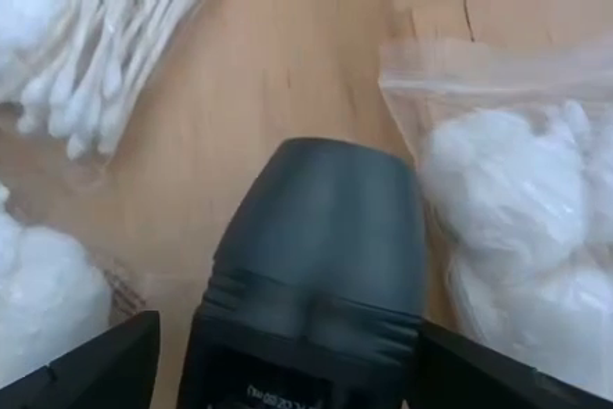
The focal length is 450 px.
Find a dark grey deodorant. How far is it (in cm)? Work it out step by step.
Location: (305, 290)
Edge pixels: (197, 308), (415, 352)
Size in the image = sqrt((415 - 197)^2 + (352 - 308)^2) = 222 px
Real size: about 4.4 cm
Depth = focal length * real size / size in the image = 450 * 4.4 / 222 = 8.9 cm
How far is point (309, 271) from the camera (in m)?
0.09
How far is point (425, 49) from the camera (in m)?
0.13
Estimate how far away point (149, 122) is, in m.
0.13
